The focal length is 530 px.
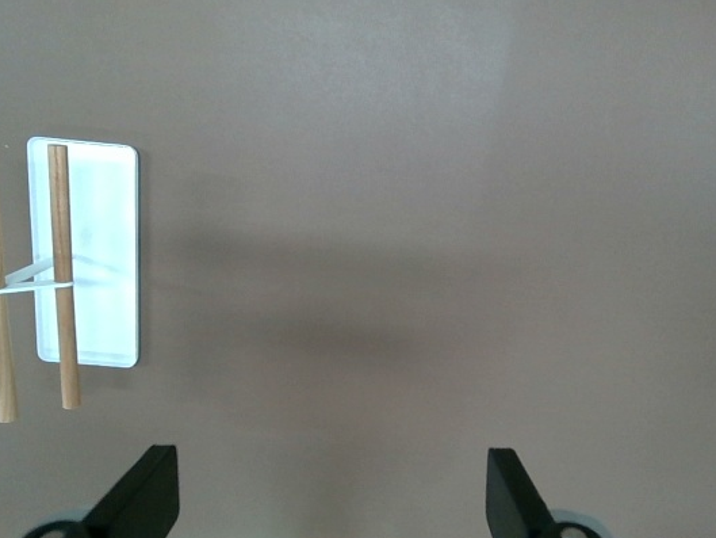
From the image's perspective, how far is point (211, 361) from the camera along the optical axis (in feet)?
1.94

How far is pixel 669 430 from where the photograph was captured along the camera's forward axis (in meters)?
0.62

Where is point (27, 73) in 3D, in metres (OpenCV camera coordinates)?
(-0.324, -0.191, 0.513)

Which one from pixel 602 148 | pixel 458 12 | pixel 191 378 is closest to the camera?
pixel 458 12

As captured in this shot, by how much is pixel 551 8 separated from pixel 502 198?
0.623 feet

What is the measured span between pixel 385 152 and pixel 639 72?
27.0 centimetres

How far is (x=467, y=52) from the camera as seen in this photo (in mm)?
513

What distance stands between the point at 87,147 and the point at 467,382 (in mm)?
478

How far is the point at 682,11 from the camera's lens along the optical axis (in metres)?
0.51

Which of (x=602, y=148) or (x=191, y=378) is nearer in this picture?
(x=602, y=148)

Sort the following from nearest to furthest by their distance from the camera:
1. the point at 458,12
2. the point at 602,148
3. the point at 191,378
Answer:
1. the point at 458,12
2. the point at 602,148
3. the point at 191,378

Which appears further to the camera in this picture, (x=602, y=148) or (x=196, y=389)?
(x=196, y=389)

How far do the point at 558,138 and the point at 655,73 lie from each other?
11.6 centimetres

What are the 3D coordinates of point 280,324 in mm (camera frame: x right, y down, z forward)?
(-85, 61, 582)

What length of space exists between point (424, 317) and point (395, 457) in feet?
0.58

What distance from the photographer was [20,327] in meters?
0.58

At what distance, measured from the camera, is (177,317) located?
578 millimetres

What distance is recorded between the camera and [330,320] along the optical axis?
58.1cm

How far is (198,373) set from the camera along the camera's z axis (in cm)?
59.5

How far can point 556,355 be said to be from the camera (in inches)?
23.46

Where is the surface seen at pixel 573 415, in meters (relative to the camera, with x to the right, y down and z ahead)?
(0.254, 0.173, 0.615)

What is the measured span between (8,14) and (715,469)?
92.7 centimetres

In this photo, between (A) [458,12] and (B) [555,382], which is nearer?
(A) [458,12]
